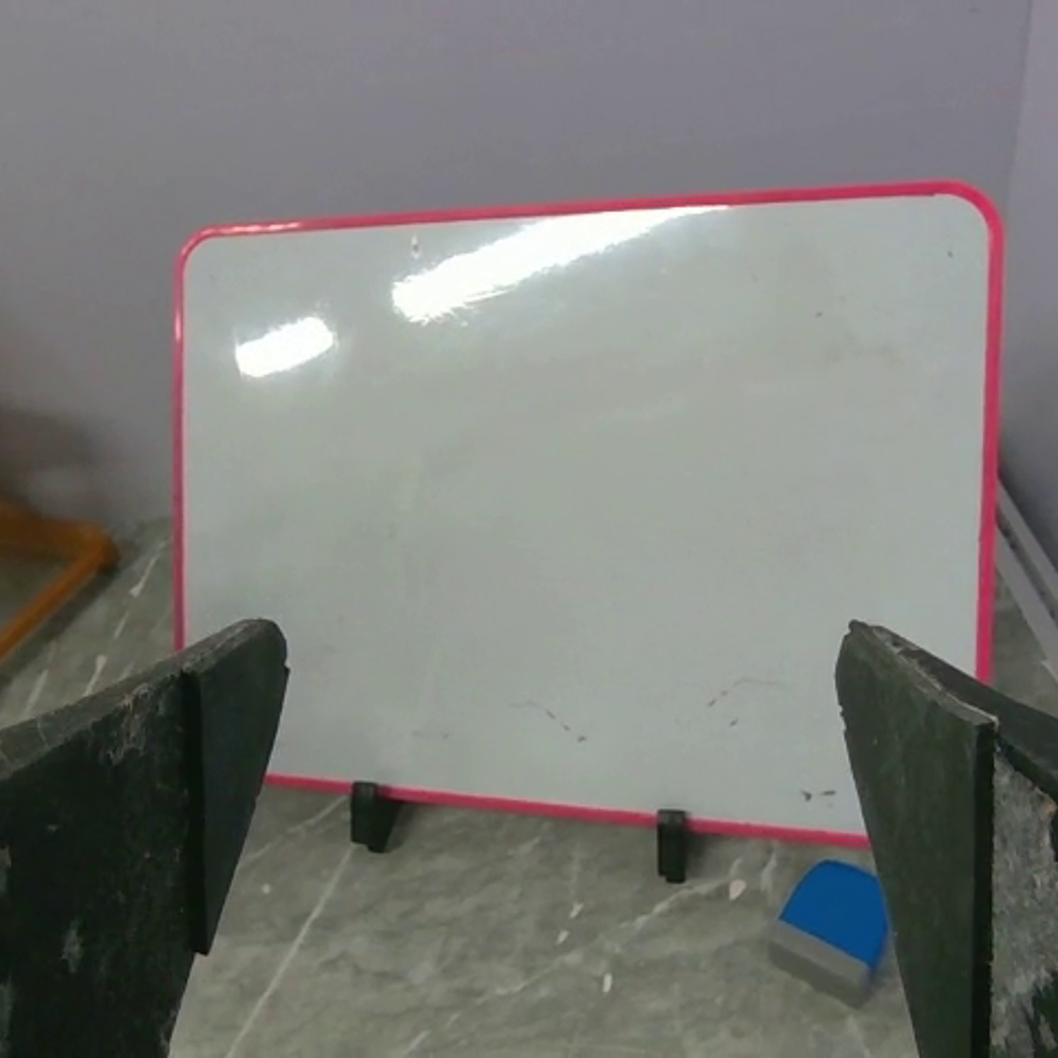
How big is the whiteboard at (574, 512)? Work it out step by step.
True size ~ 41.2 cm
Endpoints: (177, 512), (992, 512)
Size in pixels = 992 - 177 = 815 px
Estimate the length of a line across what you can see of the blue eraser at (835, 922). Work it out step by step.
True size ~ 5.3 cm
Endpoints: (810, 983), (858, 870)
Size in pixels = sqrt((858 - 810)**2 + (983 - 870)**2) = 123 px
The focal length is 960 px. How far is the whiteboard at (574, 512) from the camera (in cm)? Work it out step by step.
Distance from the camera = focal length * true size / size in pixels = 960 * 41.2 / 815 = 48.5 cm
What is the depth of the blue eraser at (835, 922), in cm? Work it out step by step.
Distance from the camera = focal length * true size / size in pixels = 960 * 5.3 / 123 = 41.4 cm
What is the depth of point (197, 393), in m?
0.509
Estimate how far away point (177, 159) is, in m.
0.616
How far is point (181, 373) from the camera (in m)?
0.511
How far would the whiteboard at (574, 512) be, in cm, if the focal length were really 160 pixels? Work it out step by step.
Distance from the camera = focal length * true size / size in pixels = 160 * 41.2 / 815 = 8.1 cm
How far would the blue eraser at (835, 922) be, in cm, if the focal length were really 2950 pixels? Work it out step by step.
Distance from the camera = focal length * true size / size in pixels = 2950 * 5.3 / 123 = 127.1 cm
